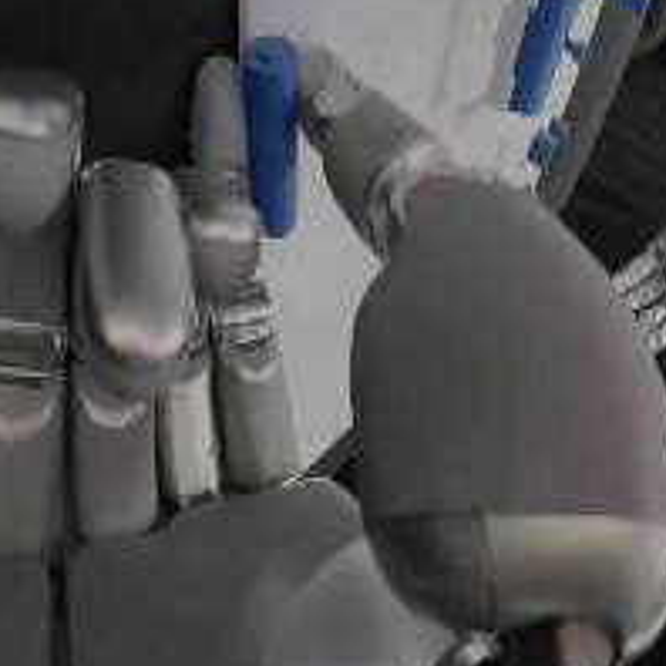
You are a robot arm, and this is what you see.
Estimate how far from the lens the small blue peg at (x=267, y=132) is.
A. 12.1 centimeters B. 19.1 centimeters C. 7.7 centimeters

A

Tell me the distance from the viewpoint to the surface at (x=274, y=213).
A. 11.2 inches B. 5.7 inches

B

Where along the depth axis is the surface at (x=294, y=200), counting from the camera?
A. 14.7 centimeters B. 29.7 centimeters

A

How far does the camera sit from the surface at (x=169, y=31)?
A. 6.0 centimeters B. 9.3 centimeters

B

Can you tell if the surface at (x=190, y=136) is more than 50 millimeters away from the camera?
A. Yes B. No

A

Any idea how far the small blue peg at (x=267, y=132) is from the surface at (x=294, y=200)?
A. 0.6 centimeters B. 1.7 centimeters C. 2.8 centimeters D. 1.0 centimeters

C

